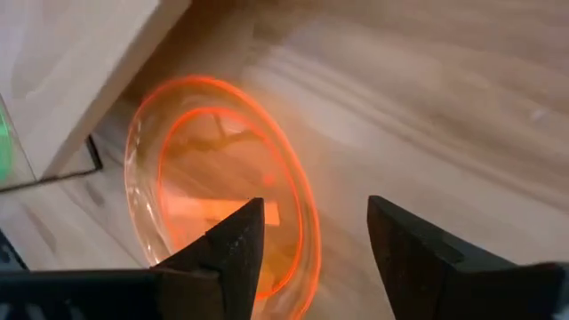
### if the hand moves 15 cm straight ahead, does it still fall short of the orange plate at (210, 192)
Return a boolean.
false

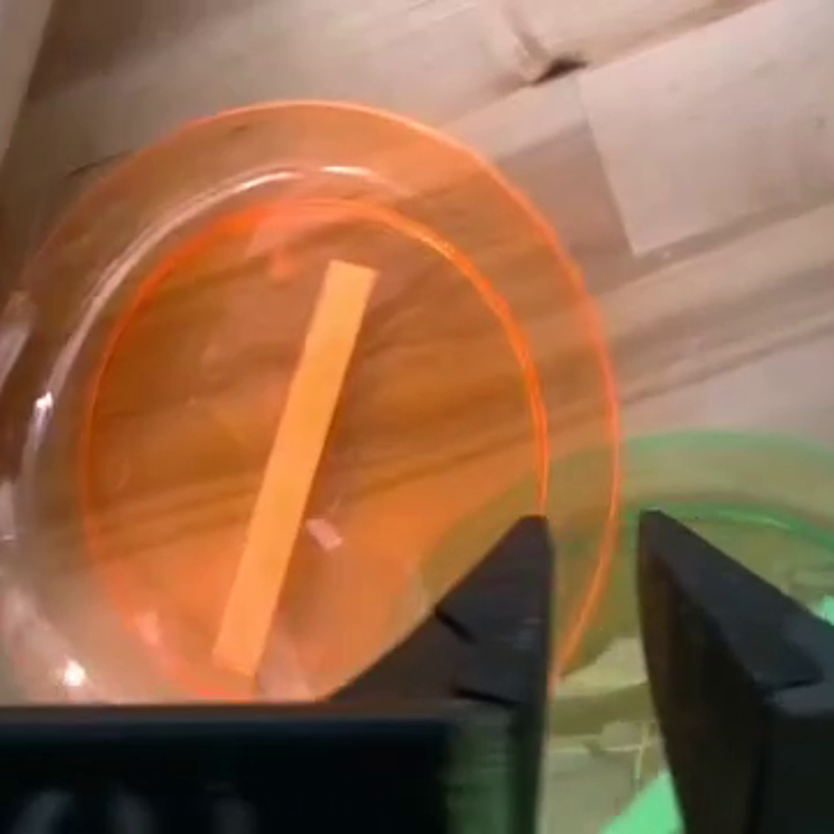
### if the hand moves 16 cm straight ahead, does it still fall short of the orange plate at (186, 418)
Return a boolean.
false

